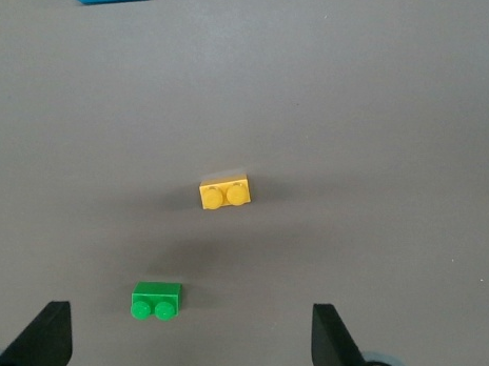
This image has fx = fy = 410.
<question>Scanning the photo bottom row first and moving up, which gets encountered earlier, the yellow block at (229, 190) or the green brick at (154, 298)?</question>
<answer>the green brick</answer>
<question>If someone pokes the left side of the green brick at (154, 298) from the camera's perspective, does it slide closer or farther with respect to the yellow block at (229, 190)?</question>
<answer>closer</answer>
<question>In the horizontal range covered by the yellow block at (229, 190) and the green brick at (154, 298), is the green brick at (154, 298) at the left or right end?</question>
<answer>left</answer>
